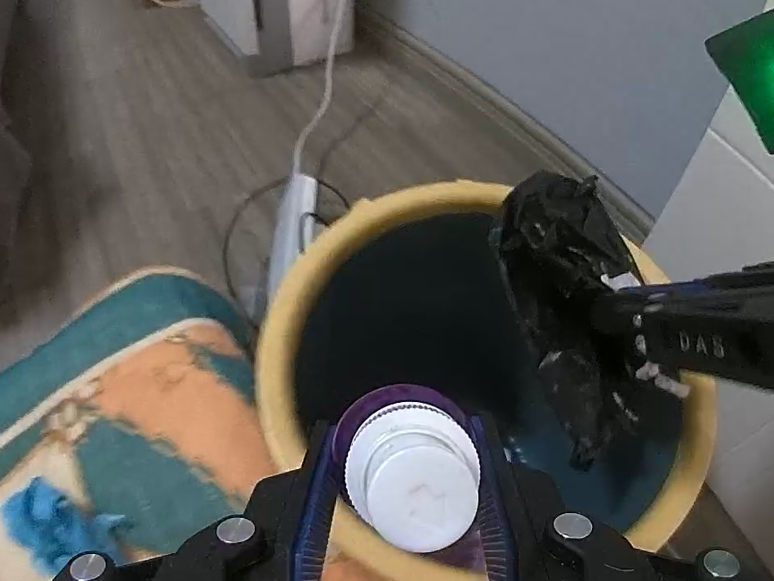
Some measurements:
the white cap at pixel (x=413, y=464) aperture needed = 2.9 centimetres
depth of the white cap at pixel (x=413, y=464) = 9.0 centimetres
